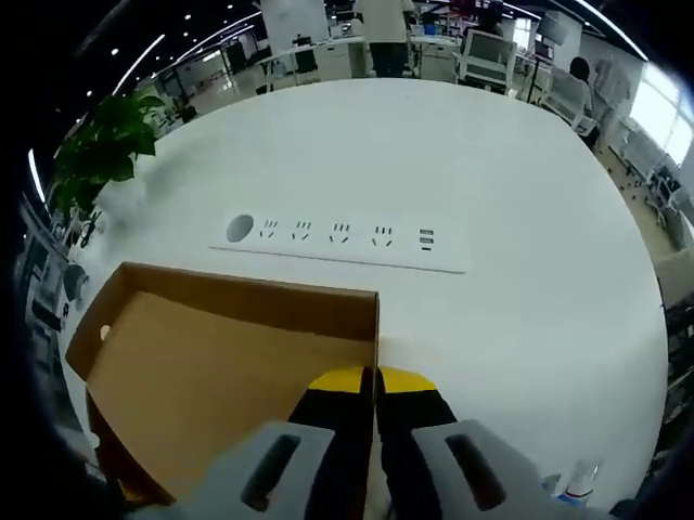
Distance between the recessed socket strip at pixel (347, 233) and the box at pixel (205, 368) please
A rough figure will do. 7 in
How much further from the camera does the table at pixel (455, 152) appear to be than the box at pixel (205, 368)? A rough figure will do. 6 in
Q: distance between pixel (315, 209) and the table at pixel (455, 152)? A rough figure will do. 9 in
